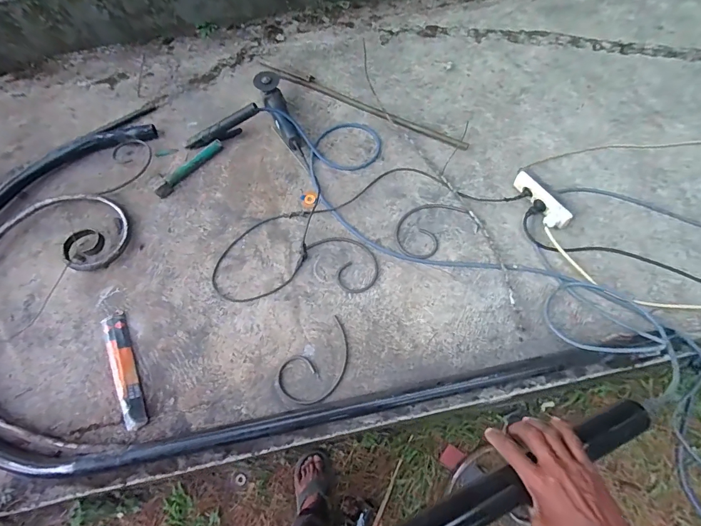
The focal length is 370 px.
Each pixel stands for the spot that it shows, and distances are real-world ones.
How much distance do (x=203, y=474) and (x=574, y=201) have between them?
148.8 cm

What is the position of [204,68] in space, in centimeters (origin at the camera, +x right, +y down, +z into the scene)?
(-59.4, -79.3, 151.7)

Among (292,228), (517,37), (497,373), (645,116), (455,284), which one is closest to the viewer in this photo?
(497,373)

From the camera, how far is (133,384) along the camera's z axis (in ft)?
3.057

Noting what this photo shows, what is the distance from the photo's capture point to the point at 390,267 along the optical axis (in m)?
1.050

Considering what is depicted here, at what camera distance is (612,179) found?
3.798ft

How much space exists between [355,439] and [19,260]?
1.218 meters

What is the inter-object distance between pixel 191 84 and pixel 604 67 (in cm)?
155.6

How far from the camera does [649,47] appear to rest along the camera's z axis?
4.636ft

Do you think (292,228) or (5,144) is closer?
(292,228)

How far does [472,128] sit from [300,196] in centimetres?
63.0

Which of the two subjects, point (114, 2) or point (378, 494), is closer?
point (378, 494)

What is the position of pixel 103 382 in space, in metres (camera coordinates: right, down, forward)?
(-0.633, 0.307, 0.953)

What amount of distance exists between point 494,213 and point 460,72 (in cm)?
63.1

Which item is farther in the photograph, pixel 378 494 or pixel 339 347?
pixel 378 494

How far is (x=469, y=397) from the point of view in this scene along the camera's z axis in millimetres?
877

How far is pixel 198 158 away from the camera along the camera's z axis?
4.154 feet

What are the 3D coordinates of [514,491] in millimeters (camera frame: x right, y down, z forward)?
(197, 274, 447)

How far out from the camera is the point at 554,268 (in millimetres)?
1027

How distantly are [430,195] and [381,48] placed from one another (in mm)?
720

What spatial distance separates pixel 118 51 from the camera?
1.653 metres

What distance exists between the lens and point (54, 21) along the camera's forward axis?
1.509 m

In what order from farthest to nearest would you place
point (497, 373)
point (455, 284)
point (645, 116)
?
point (645, 116)
point (455, 284)
point (497, 373)
